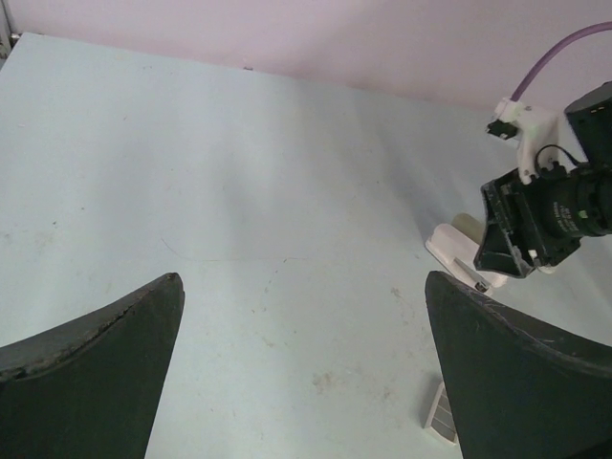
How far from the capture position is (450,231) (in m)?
0.55

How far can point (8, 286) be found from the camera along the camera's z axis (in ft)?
1.24

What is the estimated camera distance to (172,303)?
136 millimetres

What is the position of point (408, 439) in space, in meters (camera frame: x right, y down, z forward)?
(0.098, 0.200, 0.387)

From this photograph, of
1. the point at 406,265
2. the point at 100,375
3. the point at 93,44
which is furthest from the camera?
the point at 93,44

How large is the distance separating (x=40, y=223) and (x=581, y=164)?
0.53 m

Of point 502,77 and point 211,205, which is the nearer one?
point 211,205

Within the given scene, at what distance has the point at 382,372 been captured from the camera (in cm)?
42.3

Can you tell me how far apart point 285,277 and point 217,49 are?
437mm

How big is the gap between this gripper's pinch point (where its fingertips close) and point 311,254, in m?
0.34

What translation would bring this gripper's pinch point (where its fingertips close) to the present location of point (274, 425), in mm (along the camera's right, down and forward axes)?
(-27, 156, 215)

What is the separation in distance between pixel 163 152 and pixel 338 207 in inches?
9.45

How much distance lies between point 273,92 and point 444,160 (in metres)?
0.31

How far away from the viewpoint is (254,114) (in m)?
0.64

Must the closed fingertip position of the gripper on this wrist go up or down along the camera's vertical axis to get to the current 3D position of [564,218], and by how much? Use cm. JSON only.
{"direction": "up", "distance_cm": 2.8}

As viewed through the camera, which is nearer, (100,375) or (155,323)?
(100,375)

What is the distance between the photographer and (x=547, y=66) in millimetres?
799

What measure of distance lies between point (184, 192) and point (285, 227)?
5.12 inches

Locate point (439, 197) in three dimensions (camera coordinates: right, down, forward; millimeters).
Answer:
(204, -49, 626)

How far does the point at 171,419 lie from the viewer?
1.135ft

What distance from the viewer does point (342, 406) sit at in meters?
0.39

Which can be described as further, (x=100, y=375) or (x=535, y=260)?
(x=535, y=260)

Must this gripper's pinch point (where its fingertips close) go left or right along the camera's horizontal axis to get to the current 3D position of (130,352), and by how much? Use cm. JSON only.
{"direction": "left", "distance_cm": 4.4}

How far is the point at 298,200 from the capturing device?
54.4 cm

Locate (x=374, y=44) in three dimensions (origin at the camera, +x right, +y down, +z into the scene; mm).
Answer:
(119, -322, 713)

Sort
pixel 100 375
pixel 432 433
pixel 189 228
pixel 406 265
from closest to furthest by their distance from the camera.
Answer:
pixel 100 375 < pixel 432 433 < pixel 189 228 < pixel 406 265

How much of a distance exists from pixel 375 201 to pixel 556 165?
9.46 inches
